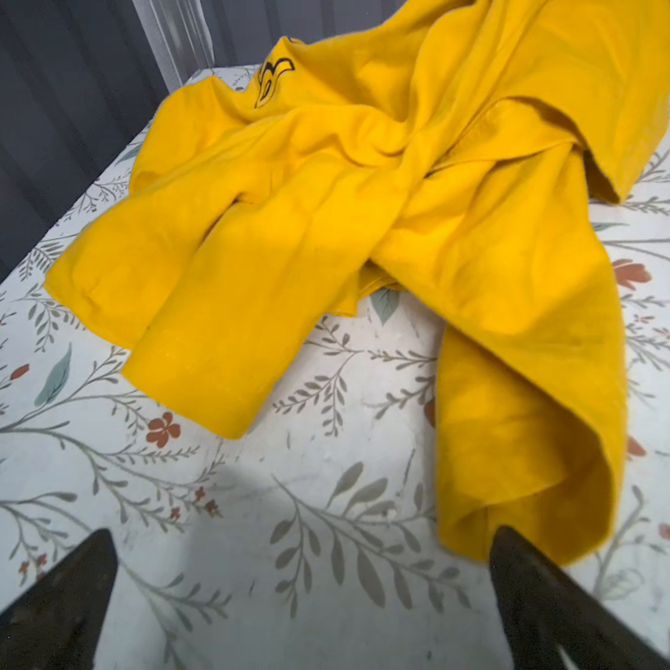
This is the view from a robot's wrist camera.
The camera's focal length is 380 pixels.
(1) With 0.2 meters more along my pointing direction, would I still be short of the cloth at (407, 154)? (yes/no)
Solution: No
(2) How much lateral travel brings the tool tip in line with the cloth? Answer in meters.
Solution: Estimate: 0.042 meters to the right.
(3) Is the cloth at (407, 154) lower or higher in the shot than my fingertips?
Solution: The cloth at (407, 154) is higher in the shot.
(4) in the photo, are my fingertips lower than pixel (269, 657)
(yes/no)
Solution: No.
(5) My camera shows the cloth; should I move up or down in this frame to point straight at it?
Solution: Go up to aim at the cloth.
